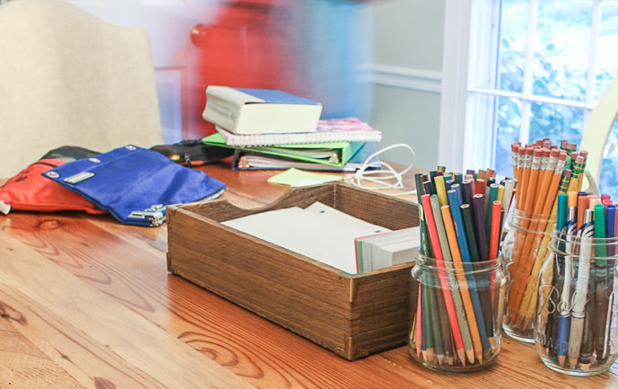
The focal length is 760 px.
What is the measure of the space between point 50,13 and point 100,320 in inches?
49.2

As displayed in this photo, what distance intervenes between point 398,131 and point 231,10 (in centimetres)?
86

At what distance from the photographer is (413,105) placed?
10.3 feet

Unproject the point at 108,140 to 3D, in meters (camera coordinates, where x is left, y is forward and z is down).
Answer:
(0.56, 2.12, -0.15)

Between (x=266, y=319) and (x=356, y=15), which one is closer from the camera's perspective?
(x=266, y=319)

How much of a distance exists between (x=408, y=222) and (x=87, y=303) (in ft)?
1.50

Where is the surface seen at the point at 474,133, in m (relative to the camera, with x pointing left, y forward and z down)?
(-0.65, 2.97, -0.24)

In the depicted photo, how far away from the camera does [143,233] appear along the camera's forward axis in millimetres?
1280

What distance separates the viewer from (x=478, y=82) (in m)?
2.92

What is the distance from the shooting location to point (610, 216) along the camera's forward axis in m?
0.71

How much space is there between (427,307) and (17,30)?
1.49m

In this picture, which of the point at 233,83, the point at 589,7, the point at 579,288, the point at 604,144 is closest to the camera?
the point at 579,288

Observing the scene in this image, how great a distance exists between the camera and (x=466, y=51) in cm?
288

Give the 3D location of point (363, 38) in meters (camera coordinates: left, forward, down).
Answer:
(-0.23, 3.20, -0.66)

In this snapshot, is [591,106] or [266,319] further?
[591,106]

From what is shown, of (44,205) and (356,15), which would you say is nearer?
(44,205)

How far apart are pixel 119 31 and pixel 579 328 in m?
1.68

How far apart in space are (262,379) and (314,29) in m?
2.40

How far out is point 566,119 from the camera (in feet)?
8.65

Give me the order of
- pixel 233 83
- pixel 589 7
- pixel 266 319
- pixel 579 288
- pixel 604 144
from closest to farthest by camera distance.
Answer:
pixel 579 288, pixel 266 319, pixel 604 144, pixel 589 7, pixel 233 83

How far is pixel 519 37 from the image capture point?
276 centimetres

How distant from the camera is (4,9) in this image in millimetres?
1873

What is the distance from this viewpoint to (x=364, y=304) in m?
0.79
